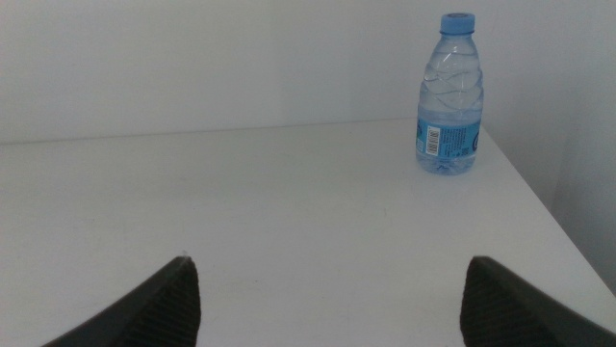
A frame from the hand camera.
What forward distance along the approach axis separates the fingertips from the bottle?
A. 11.0 centimeters B. 33.7 centimeters C. 19.2 centimeters

B

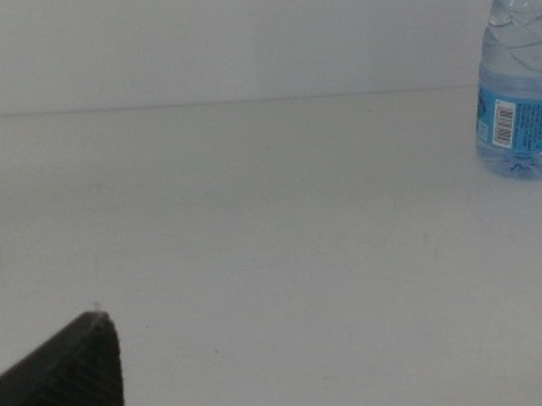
What forward distance along the approach axis separates the fingertips from the bottle?
A. 19.6 centimeters B. 11.4 centimeters C. 33.7 centimeters

C

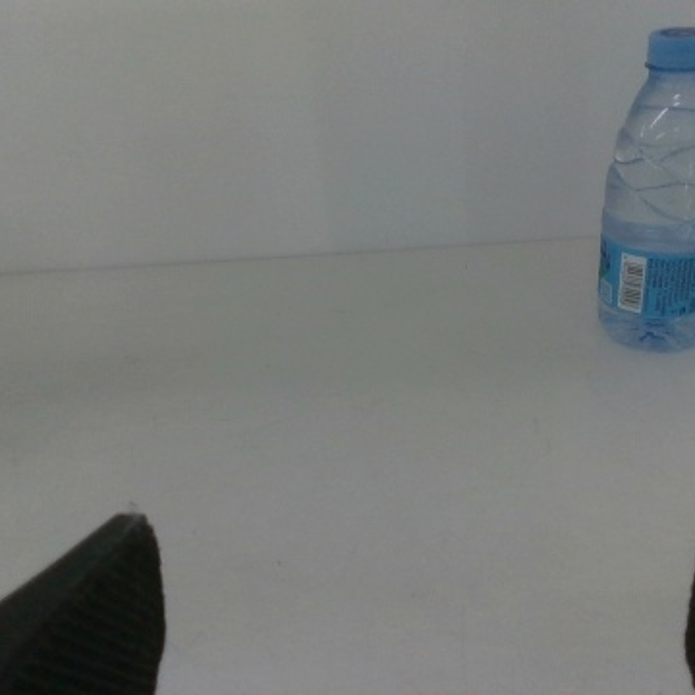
What forward distance along the approach axis separates the fingertips from the bottle at pixel (670, 172)?
A. 23.7 centimeters B. 33.5 centimeters C. 16.7 centimeters D. 47.5 centimeters

B

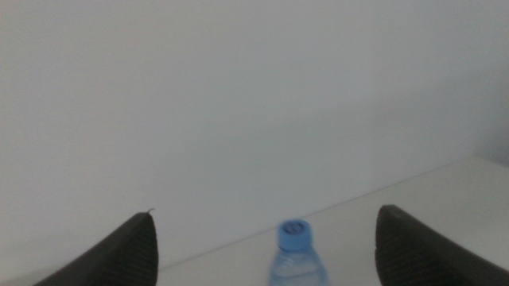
What forward distance along the approach axis separates the fingertips from the bottle?
A. 16.0 centimeters B. 7.5 centimeters

A

